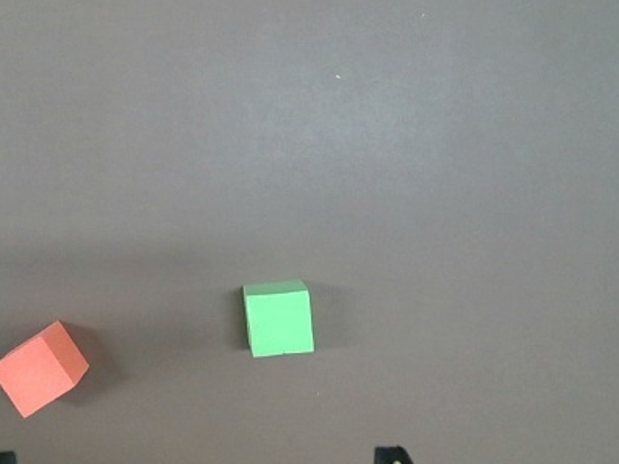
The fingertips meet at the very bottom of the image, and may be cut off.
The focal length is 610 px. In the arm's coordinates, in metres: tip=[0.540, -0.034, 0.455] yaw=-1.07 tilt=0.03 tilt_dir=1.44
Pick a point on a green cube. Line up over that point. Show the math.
Green cube: pixel (277, 308)
Spot straight below the gripper: (232, 250)
Offset right in the picture ≈ 0.042 m
Offset up in the picture ≈ -0.048 m
Picture right, in the arm's axes = (cos(yaw), sin(yaw)) = (cos(-1.07), sin(-1.07)) = (0.480, -0.877)
Picture up, in the arm's axes = (-sin(yaw), cos(yaw)) = (0.877, 0.480)
Move = offset right × picture right + offset up × picture up = 0.042 × (0.480, -0.877) + (-0.048) × (0.877, 0.480) = (-0.022, -0.060) m
Goal = tip + move = (0.540, -0.034) + (-0.022, -0.060) = (0.518, -0.094) m
Length of the move = √((-0.022)² + (-0.060)²) = 0.064 m
Lined up before the move (within 0.02 m)? 0.064 ≥ 0.02, so no
